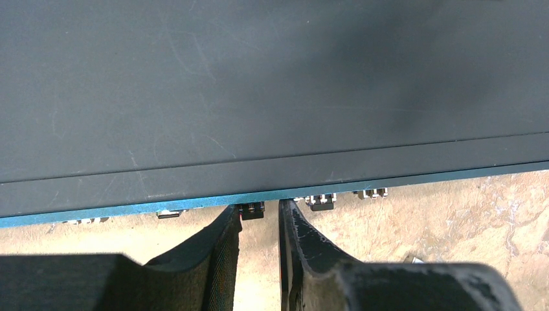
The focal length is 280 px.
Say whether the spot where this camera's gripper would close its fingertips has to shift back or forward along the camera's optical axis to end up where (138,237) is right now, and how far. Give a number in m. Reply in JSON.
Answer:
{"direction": "forward", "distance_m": 0.024}

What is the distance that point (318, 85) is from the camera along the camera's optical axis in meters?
0.14

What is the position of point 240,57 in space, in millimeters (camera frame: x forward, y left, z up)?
(134, 19, 48)

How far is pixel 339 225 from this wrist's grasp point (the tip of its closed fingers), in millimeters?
64

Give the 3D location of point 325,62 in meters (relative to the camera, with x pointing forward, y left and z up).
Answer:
(0.137, -0.023, 0.047)

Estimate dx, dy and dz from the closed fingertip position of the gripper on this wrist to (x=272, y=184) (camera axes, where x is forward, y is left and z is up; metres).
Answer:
(-0.012, -0.005, 0.011)

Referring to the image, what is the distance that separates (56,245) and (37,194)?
62 mm

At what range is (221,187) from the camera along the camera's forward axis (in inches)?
5.28

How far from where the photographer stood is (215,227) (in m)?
0.10

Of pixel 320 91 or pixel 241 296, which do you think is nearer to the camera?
pixel 320 91

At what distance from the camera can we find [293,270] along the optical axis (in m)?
0.09

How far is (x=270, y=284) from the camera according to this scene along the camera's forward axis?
18.3 cm

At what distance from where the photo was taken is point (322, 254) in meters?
0.08

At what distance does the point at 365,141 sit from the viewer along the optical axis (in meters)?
0.14

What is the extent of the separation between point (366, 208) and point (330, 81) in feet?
0.30

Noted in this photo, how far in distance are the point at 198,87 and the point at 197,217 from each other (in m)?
0.09

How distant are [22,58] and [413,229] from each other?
0.24 metres

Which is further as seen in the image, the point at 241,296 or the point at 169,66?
the point at 241,296

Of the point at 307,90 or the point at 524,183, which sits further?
the point at 524,183

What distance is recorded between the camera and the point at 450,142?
145 millimetres

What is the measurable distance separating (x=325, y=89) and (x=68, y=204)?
133mm

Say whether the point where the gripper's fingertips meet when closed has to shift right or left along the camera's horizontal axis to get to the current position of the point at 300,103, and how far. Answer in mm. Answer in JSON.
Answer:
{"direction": "right", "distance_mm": 18}

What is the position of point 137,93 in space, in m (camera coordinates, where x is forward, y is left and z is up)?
(0.130, 0.066, 0.030)

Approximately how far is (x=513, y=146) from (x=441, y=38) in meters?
0.07

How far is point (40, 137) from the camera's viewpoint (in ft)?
0.41
